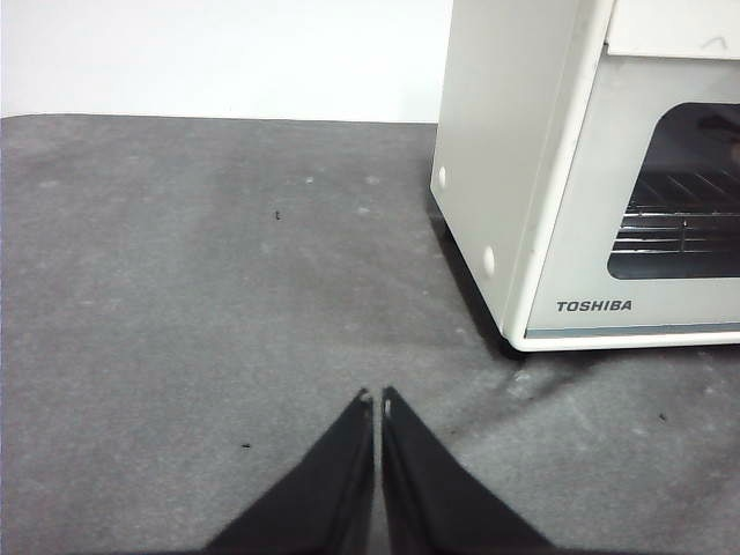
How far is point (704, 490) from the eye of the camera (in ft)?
0.798

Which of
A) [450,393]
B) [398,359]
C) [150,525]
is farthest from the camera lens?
[398,359]

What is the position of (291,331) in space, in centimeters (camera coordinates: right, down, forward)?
(-5.4, 3.3, 32.4)

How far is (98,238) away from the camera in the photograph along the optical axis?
40.5cm

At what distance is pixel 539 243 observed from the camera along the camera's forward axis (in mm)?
245

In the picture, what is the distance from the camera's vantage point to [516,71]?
258 millimetres

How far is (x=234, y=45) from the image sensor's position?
62.2cm

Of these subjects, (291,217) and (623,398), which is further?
(291,217)

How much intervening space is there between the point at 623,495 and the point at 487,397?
7.8 centimetres

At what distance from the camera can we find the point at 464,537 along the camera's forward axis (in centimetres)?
6.7

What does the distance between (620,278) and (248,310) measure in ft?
0.721

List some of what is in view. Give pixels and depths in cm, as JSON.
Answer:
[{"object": "oven", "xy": [544, 197], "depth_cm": 23.4}, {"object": "grey table", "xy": [209, 290], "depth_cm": 35.5}]

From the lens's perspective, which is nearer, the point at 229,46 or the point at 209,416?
the point at 209,416

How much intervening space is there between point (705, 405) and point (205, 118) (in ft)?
2.005

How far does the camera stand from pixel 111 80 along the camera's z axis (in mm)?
631

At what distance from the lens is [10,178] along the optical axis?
0.486 metres

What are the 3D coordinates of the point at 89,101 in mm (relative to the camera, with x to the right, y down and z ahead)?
(-351, -215, 641)

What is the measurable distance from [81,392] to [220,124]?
0.454m
